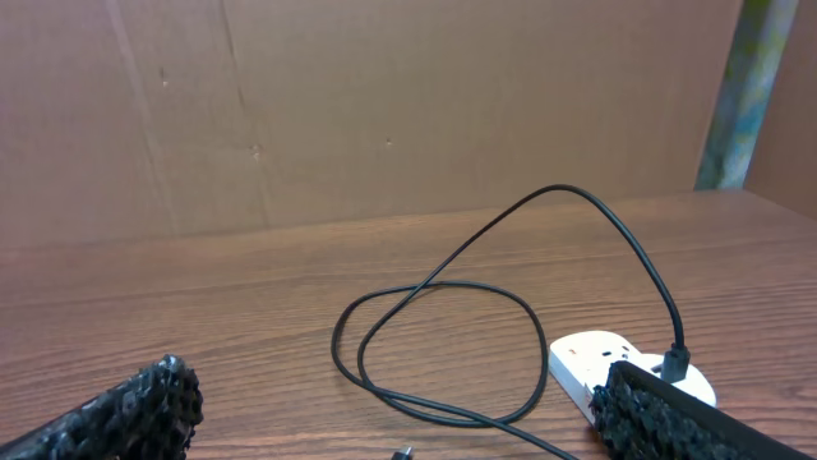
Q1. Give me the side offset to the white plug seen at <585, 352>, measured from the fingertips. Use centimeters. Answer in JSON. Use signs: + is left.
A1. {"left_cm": -13.8}

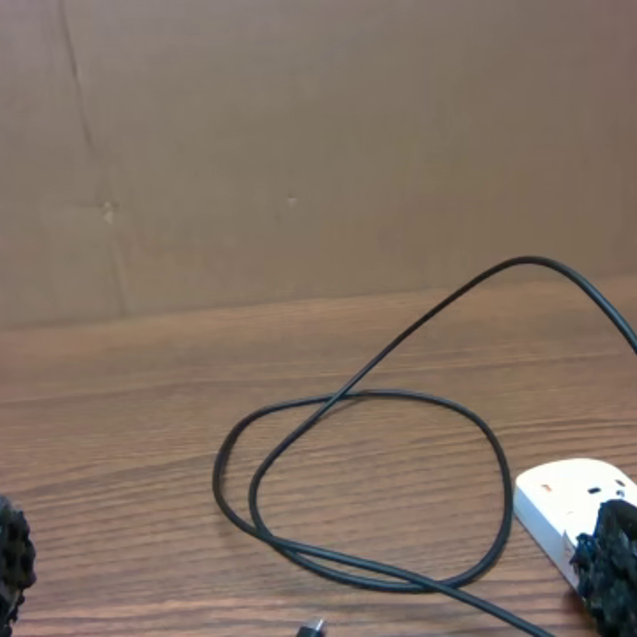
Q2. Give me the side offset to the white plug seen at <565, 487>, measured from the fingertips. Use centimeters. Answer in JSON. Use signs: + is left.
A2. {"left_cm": -13.8}

